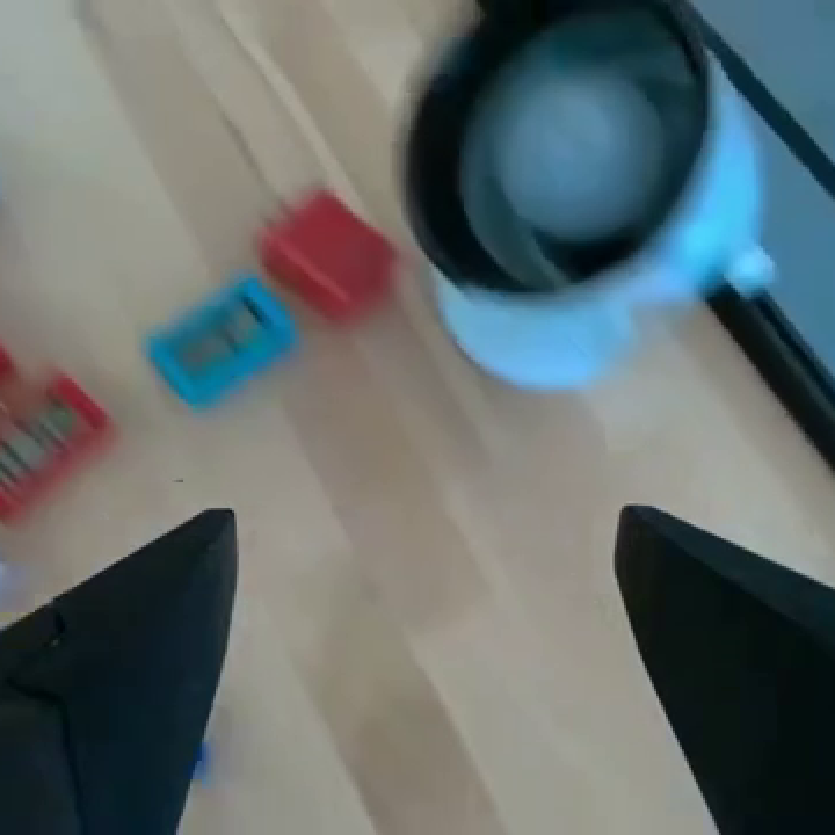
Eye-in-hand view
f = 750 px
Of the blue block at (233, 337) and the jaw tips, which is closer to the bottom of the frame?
The jaw tips are nearer the bottom of the frame than the blue block at (233, 337).
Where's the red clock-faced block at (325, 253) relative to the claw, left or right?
It's left for the red clock-faced block at (325, 253).
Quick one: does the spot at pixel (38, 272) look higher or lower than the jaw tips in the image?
The spot at pixel (38, 272) is higher in the image.
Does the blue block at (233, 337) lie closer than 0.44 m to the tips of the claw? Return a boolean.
true
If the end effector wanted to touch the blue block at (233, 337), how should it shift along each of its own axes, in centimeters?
Move 7.4 cm left, 3.6 cm down and 25.3 cm forward.
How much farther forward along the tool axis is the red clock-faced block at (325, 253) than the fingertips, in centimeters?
Estimated 27.4 cm.
